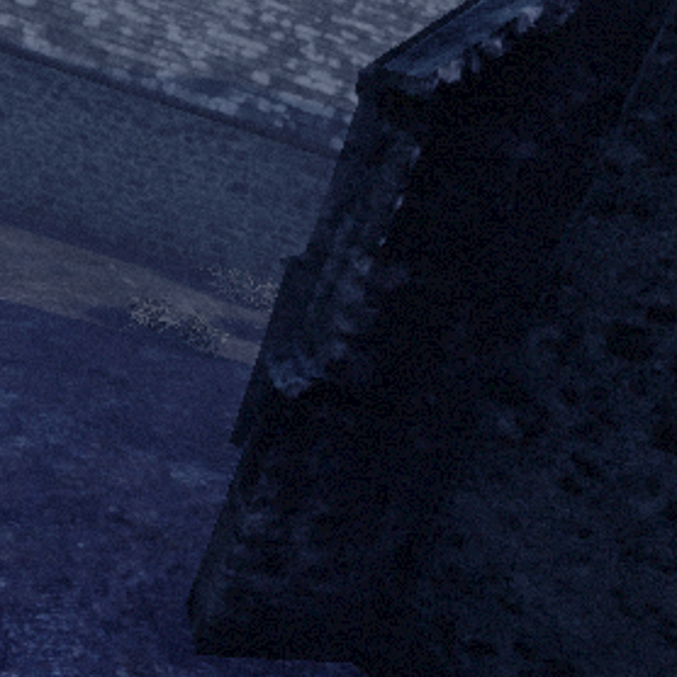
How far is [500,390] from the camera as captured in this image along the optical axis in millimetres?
5247

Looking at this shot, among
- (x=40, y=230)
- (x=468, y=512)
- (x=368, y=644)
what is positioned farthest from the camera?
(x=40, y=230)

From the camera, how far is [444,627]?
18.0 ft

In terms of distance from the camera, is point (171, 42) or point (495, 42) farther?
point (171, 42)

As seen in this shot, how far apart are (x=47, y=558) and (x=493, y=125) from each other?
14.7ft

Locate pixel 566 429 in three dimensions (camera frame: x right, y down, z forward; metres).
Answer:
(1.39, 0.61, 4.99)

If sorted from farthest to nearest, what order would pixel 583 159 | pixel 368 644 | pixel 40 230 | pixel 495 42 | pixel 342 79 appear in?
pixel 342 79, pixel 40 230, pixel 368 644, pixel 583 159, pixel 495 42

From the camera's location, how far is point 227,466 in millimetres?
8493

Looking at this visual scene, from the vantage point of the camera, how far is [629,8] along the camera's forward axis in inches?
186

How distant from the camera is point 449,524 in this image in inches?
215

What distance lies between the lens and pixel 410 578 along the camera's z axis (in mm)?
5656

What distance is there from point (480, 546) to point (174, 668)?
2.36 m

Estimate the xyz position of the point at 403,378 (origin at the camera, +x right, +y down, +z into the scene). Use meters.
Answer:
(0.40, 0.30, 5.14)

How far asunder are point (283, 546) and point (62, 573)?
193 centimetres

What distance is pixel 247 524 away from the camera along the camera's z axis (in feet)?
17.0

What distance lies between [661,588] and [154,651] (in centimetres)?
344

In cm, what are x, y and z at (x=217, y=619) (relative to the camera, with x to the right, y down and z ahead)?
(-89, 208, 539)

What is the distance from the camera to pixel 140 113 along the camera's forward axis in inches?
600

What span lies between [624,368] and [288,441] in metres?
2.05

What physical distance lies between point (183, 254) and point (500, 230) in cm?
1180

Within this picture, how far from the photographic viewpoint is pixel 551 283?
5055 millimetres

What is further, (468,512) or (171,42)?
(171,42)
